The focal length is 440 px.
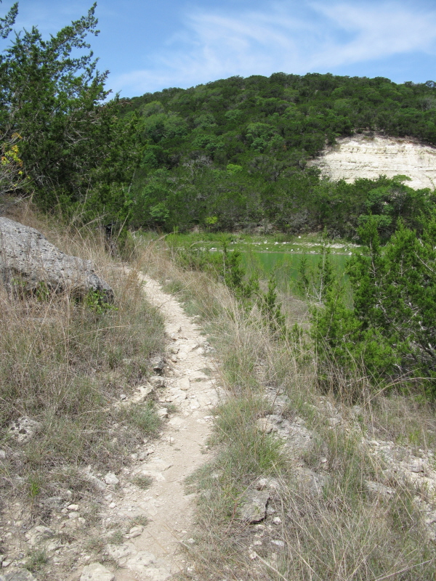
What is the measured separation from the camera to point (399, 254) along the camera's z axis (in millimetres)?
5270

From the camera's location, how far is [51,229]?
6883 millimetres

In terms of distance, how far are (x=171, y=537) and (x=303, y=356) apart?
242 centimetres

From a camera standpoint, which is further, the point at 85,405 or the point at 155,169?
the point at 155,169

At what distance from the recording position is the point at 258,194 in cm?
3866

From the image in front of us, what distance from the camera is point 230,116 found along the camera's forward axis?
60.7m

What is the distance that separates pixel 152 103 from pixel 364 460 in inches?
2832

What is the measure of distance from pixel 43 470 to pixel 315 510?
154 cm

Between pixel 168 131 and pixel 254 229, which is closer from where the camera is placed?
pixel 254 229

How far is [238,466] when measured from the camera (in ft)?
8.86

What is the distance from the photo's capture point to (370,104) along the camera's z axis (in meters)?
54.0

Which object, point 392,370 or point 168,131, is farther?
point 168,131

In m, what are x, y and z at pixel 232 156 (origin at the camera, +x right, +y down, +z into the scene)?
(1.63, -15.44, 50.94)

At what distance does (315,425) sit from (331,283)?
11.9ft

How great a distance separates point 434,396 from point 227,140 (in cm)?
5280

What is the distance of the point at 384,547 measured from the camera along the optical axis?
2027 mm

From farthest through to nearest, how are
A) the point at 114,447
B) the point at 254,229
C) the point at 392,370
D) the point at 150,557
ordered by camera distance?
the point at 254,229, the point at 392,370, the point at 114,447, the point at 150,557

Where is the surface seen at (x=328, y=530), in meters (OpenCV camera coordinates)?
(0.52, 1.14, 2.10)

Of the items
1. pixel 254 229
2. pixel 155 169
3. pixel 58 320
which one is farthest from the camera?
pixel 155 169

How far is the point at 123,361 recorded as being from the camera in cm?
394

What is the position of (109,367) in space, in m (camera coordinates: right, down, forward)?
(-0.93, 0.66, 3.79)

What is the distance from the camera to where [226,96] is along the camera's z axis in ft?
236

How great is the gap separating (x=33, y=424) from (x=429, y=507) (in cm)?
247
